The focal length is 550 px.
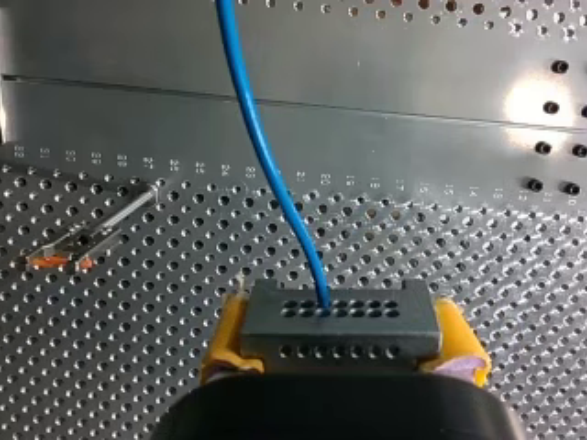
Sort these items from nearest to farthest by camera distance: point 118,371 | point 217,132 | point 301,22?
point 301,22 < point 217,132 < point 118,371

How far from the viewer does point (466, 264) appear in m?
0.454

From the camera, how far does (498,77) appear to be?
1.348ft

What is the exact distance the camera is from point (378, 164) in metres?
0.435

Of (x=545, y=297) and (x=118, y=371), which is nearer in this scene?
(x=545, y=297)

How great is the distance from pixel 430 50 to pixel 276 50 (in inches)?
4.51

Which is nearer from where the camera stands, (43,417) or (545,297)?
(545,297)

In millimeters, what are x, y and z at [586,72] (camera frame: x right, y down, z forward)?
(220, -111, 406)

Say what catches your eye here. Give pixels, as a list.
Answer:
- grey connector block (342,323)
- blue cable (257,138)

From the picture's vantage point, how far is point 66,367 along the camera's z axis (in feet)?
1.642

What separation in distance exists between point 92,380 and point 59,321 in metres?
0.061

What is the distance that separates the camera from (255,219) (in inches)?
17.86

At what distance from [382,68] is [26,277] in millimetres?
339

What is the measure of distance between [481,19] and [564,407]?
34.7cm

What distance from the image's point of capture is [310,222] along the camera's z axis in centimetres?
45.3

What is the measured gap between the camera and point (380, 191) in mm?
441

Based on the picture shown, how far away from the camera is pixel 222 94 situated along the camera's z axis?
42.7 cm

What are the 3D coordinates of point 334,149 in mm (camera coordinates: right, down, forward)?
(32, -55, 434)
